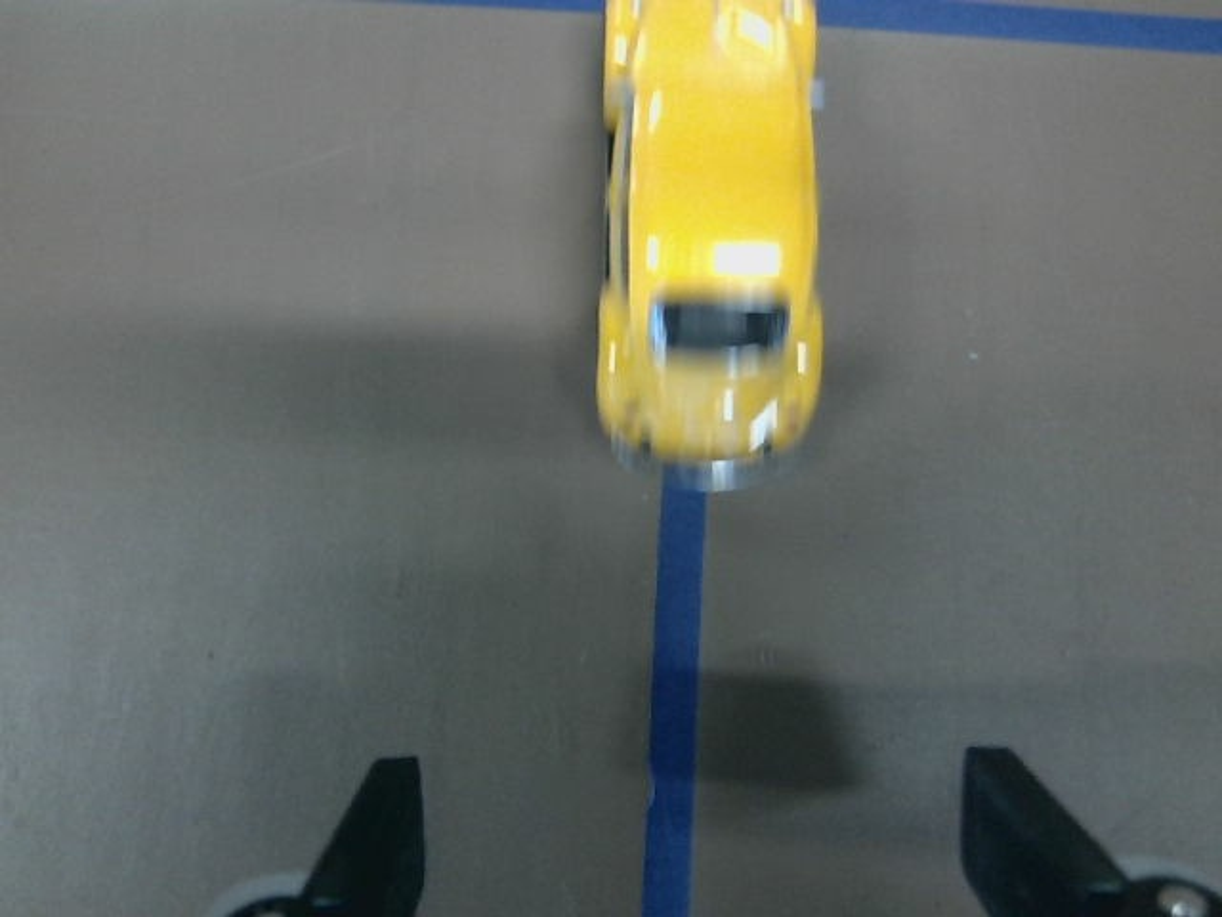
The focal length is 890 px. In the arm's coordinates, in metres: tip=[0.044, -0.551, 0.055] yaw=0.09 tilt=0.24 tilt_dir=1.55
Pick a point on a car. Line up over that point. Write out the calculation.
Car: at (690, 109)
Going straight down, the gripper lands at: (666, 735)
Gap right in the picture ≈ 0.005 m
Gap up in the picture ≈ 0.133 m
Picture right, in the arm's axes = (cos(yaw), sin(yaw)) = (cos(0.09), sin(0.09)) = (0.996, 0.090)
Picture up, in the arm's axes = (-sin(yaw), cos(yaw)) = (-0.090, 0.996)
Move = gap right · picture right + gap up · picture up = 0.005 · (0.996, 0.090) + 0.133 · (-0.090, 0.996) = (-0.007, 0.133) m
Target = tip + move = (0.044, -0.551) + (-0.007, 0.133) = (0.037, -0.418) m
Distance to move = √((-0.007)² + 0.133²) = 0.133 m
Lined up before the move (within 0.02 m)? 0.133 ≥ 0.02, so no
